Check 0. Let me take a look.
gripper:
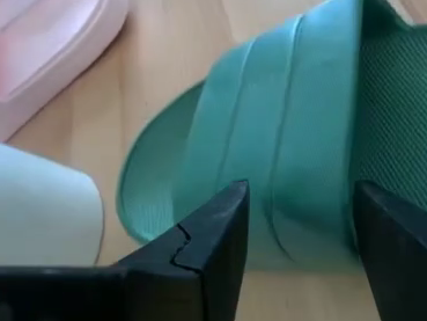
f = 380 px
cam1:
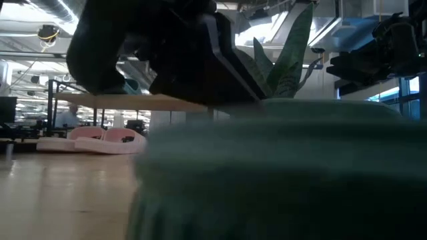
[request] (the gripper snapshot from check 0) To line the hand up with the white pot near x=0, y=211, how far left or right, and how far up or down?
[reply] left: 13.9 centimeters and down: 4.0 centimeters
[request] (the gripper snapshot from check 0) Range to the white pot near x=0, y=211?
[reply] 17.7 centimeters
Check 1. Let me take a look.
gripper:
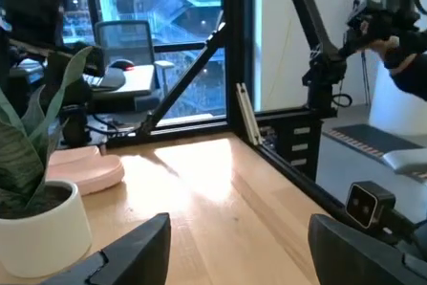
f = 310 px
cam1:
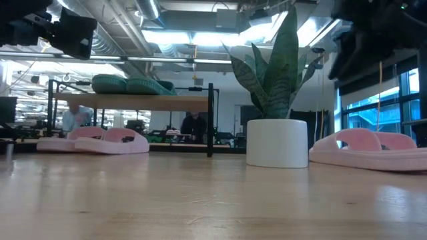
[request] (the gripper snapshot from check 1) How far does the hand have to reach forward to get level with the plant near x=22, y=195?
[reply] 20.1 centimeters
